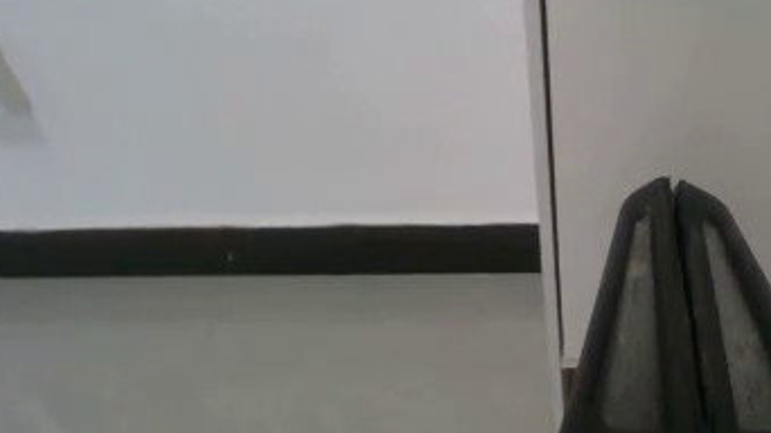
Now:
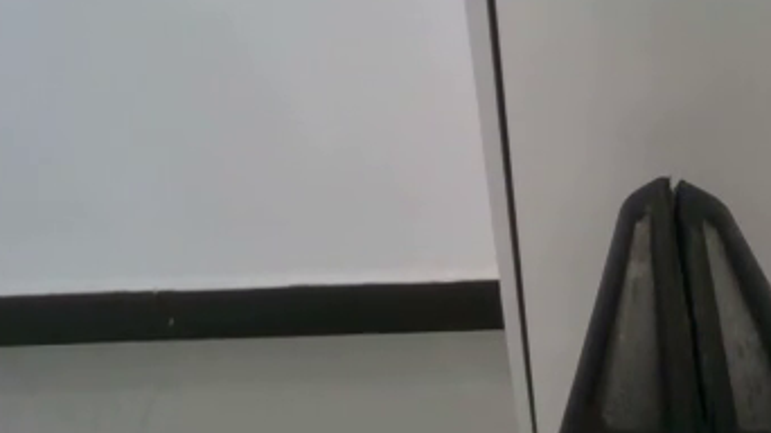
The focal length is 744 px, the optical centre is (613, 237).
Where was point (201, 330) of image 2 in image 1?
[257, 265]
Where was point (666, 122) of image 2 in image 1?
[682, 40]
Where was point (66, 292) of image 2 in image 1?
[139, 226]
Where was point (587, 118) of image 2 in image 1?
[617, 34]
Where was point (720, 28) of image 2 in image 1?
out of view
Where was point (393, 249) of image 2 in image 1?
[433, 191]
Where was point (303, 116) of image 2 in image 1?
[358, 64]
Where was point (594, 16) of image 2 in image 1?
out of view
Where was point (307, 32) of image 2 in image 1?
out of view
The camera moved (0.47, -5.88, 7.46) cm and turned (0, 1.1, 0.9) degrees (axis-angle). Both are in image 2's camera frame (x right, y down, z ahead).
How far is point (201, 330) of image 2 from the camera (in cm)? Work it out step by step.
Same point in image 1: (257, 265)
Lens distortion: small
Without the rotation = (257, 265) rotated by (0, -1.1, -0.9) degrees = (240, 271)
Parallax in y = 271 - 330 = -59 px
Pixels from centre = 271 - 237 = 34 px
Depth = (focal length * move down - pixels from centre * move ahead) / parallax = (744 * (-5.88) - 34 * 7.46) / (-59) = (-4374.72 - 253.64) / (-59) = -4628.36 / (-59) = 78.4 cm
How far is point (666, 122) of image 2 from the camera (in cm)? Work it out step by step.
Same point in image 1: (682, 40)
Lens distortion: small
Without the rotation = (682, 40) rotated by (0, -1.1, -0.9) degrees = (665, 39)
Parallax in y = 39 - 122 = -83 px
Pixels from centre = 39 - 237 = -198 px
Depth = (focal length * move down - pixels from centre * move ahead) / parallax = (744 * (-5.88) - (-198) * 7.46) / (-83) = (-4374.72 - (-1477.08)) / (-83) = -2897.64 / (-83) = 34.9 cm
